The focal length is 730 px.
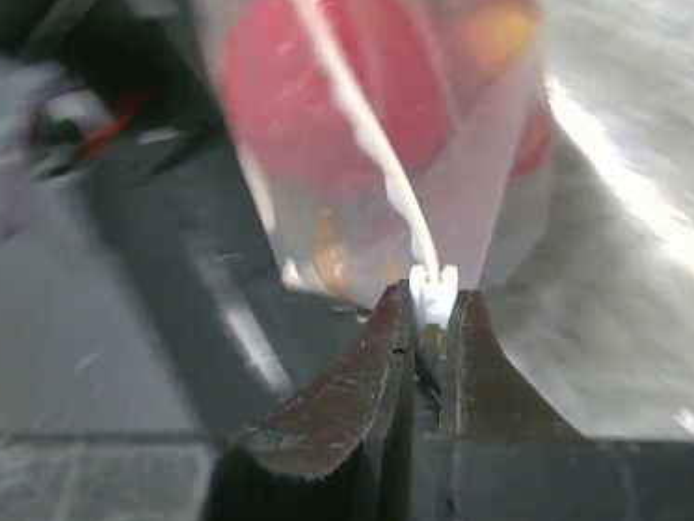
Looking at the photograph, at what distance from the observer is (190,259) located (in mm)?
461

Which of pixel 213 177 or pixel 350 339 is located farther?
pixel 213 177

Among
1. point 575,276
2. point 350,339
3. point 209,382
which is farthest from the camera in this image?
point 209,382

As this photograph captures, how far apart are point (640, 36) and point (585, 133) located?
0.063 meters

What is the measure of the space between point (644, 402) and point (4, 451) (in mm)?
335

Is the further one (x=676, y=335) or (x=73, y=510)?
(x=676, y=335)

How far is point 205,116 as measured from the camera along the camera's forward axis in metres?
0.485

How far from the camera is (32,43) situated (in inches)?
17.86

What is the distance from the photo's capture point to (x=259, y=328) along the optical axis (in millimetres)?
428

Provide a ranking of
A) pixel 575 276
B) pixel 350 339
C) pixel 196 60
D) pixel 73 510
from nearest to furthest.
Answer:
pixel 73 510
pixel 575 276
pixel 350 339
pixel 196 60

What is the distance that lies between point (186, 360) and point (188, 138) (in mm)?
141

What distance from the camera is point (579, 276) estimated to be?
1.171 ft

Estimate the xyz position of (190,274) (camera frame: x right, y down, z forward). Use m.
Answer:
(-0.092, 0.008, 0.458)

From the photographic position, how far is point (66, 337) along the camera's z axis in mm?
494

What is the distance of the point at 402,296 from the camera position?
0.137 m

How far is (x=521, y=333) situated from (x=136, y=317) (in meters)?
0.239

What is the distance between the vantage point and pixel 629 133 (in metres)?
0.362

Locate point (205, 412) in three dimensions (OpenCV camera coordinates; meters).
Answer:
(-0.077, 0.084, 0.430)

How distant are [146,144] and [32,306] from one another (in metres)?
0.129

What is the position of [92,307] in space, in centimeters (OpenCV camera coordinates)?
(-15.8, 2.9, 49.0)

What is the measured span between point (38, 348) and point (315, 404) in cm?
45.6

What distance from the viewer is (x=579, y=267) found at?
1.174ft

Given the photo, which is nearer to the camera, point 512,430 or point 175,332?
point 512,430
